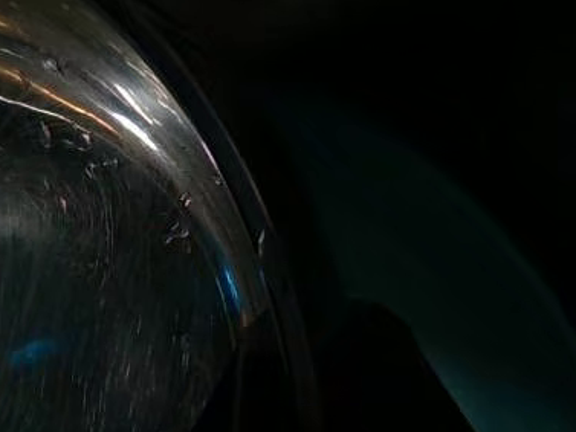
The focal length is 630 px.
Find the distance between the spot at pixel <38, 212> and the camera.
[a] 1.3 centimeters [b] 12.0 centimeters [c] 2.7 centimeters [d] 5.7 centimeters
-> b
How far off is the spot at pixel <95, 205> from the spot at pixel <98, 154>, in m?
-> 0.010 meters
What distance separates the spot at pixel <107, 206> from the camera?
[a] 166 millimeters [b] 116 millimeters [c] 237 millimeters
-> b
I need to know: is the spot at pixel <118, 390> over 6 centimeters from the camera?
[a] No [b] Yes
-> b
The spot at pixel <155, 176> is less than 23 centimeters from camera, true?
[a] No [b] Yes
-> b
